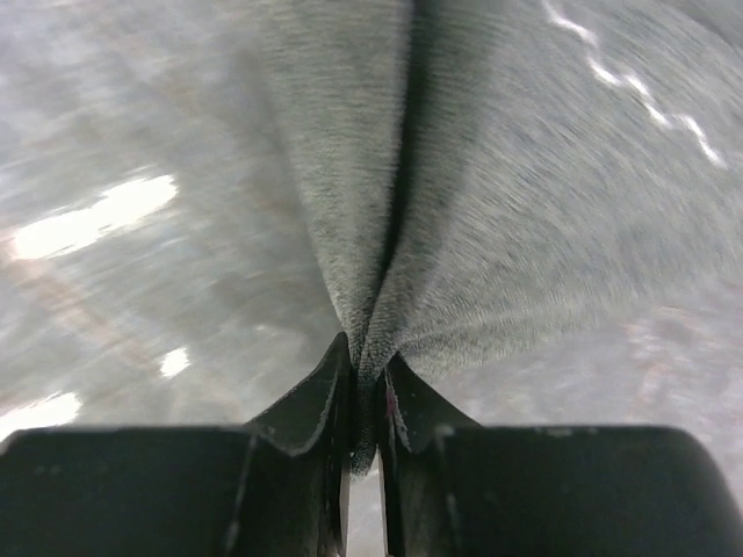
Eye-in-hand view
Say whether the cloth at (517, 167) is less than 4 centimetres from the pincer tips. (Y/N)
N
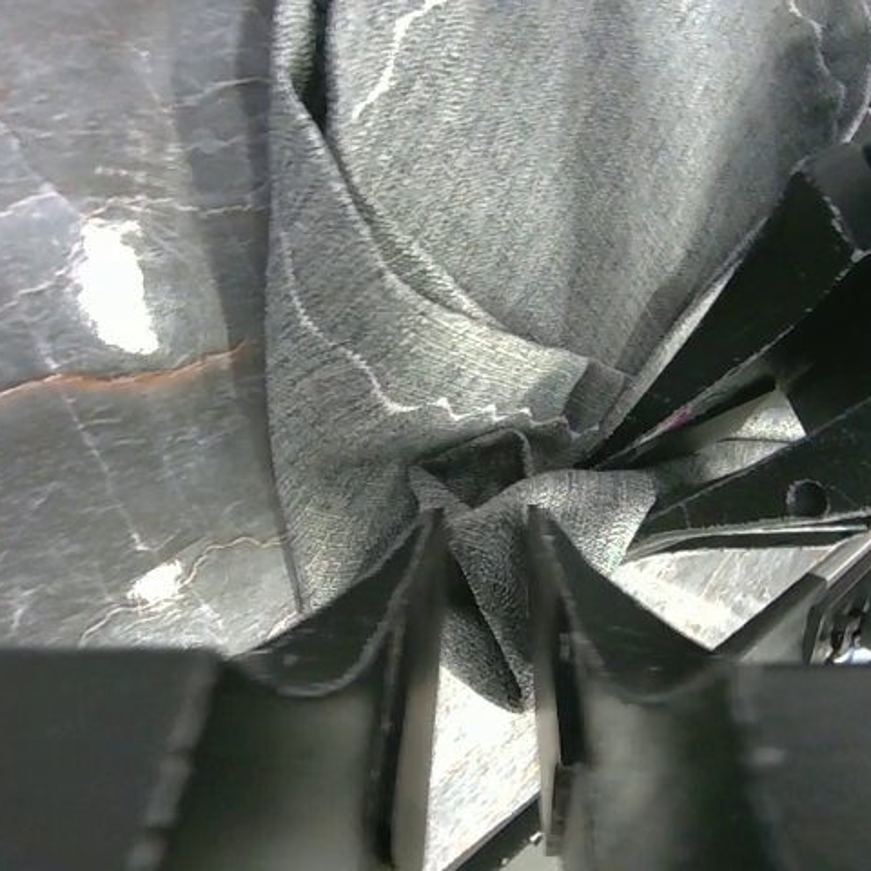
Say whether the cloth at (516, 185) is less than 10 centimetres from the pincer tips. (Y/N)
Y
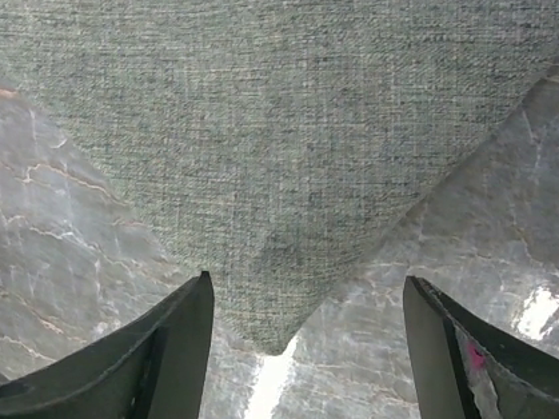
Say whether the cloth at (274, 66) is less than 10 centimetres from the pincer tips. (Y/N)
Y
